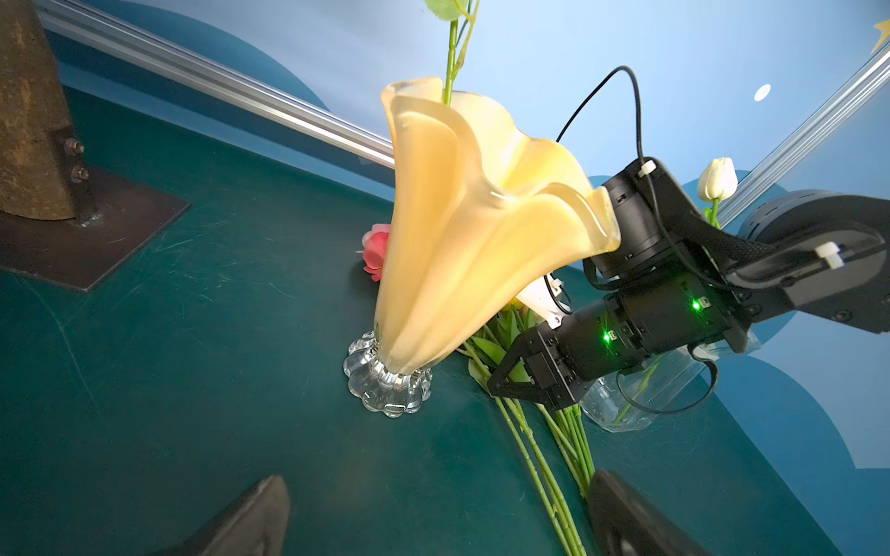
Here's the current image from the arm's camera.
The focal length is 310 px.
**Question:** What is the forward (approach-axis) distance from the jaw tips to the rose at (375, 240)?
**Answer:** About 27.5 cm

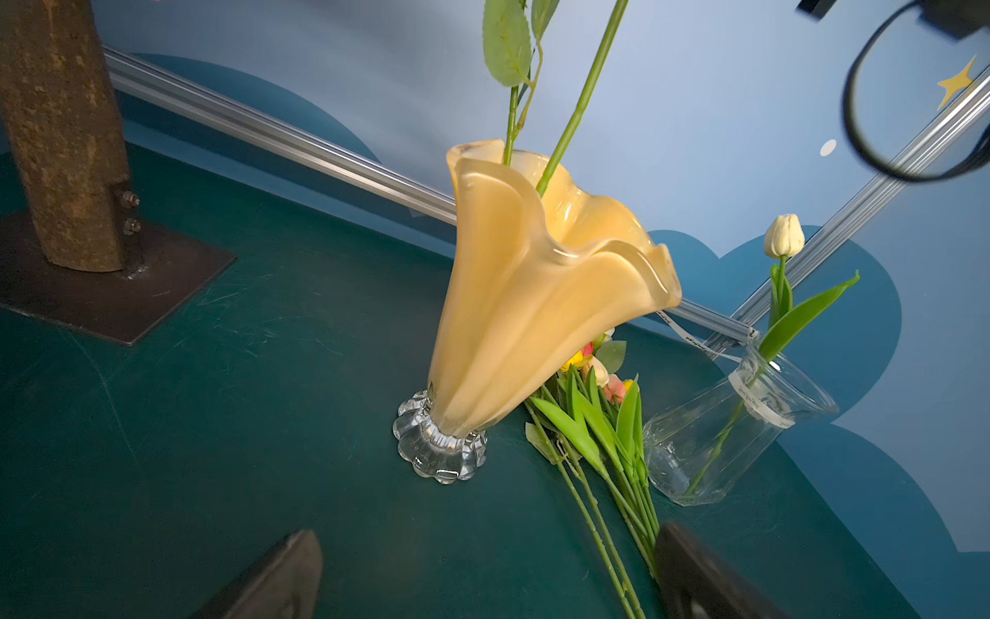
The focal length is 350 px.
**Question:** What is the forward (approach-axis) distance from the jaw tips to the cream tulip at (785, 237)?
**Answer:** About 29.8 cm

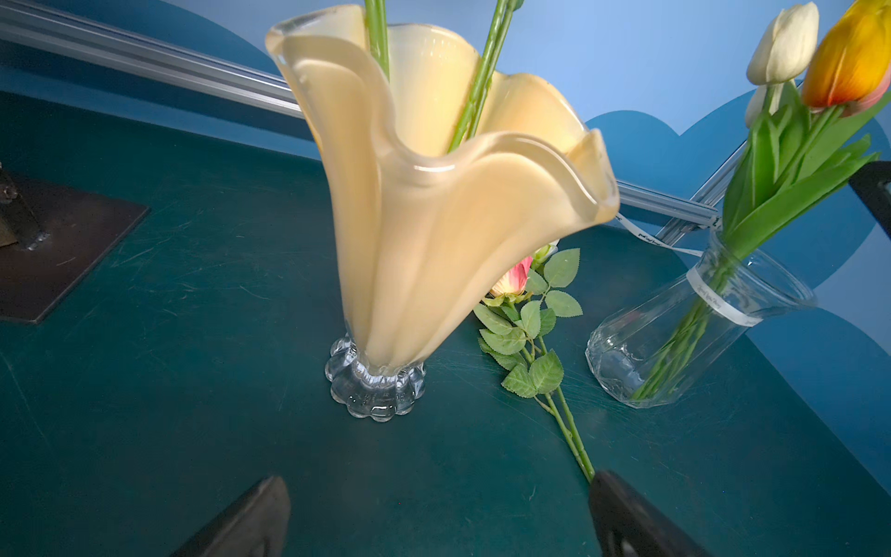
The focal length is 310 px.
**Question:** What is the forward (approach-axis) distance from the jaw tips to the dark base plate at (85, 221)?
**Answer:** About 20.6 cm

